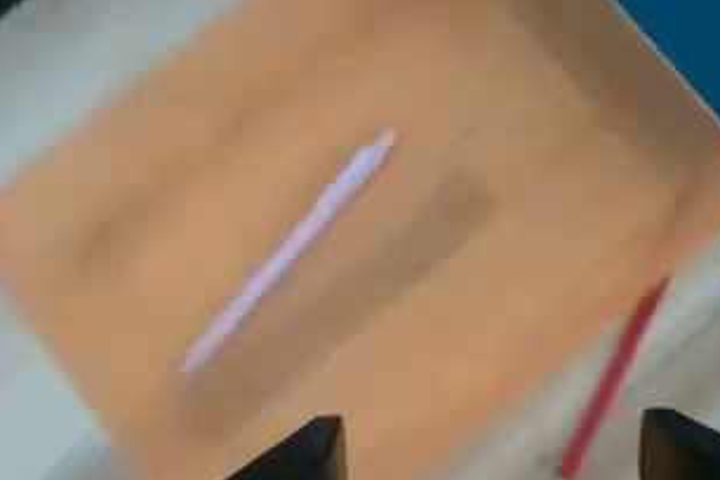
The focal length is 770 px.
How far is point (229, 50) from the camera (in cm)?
35.2
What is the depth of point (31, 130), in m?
0.351
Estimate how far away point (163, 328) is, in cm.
34.7
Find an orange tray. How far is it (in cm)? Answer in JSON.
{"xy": [130, 236], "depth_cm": 35.2}
